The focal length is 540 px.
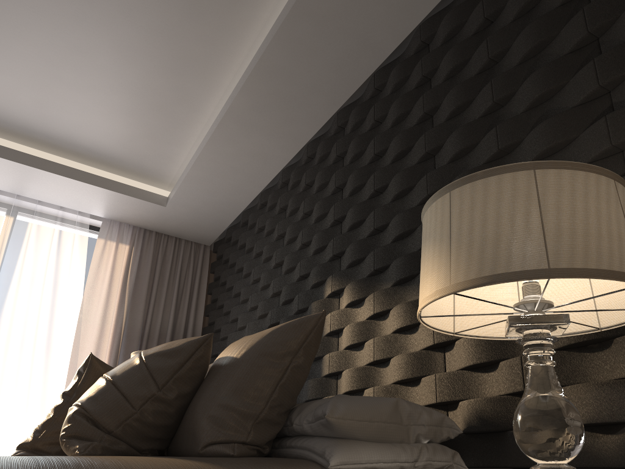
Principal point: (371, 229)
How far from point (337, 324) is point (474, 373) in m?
0.96

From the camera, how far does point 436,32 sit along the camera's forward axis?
7.95 ft

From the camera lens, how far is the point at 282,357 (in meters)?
1.77

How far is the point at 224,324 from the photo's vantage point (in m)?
4.24

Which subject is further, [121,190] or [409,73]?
[121,190]

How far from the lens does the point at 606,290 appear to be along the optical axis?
3.91 feet

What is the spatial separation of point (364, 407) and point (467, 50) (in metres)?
1.43

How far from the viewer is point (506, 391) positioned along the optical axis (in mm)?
1595

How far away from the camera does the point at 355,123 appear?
9.51 feet

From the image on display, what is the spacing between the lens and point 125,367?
1.82 metres

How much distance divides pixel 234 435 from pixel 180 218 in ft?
10.5

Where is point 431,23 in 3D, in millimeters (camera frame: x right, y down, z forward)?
(273, -937, 2448)

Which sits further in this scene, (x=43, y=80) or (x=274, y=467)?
(x=43, y=80)

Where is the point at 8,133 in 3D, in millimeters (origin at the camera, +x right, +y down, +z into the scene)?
(-2491, -657, 3689)

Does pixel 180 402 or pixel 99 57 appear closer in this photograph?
pixel 180 402

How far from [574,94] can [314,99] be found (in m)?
1.73

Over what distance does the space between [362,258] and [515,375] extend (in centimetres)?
111

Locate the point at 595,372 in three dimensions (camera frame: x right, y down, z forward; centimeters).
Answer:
(58, 37, 138)

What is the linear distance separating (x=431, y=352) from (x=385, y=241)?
2.07 feet

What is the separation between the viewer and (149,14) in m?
2.71

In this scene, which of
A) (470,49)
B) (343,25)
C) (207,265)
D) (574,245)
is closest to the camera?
(574,245)

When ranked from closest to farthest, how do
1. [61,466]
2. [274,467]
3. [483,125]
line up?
[61,466] < [274,467] < [483,125]

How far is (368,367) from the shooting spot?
2.29 meters
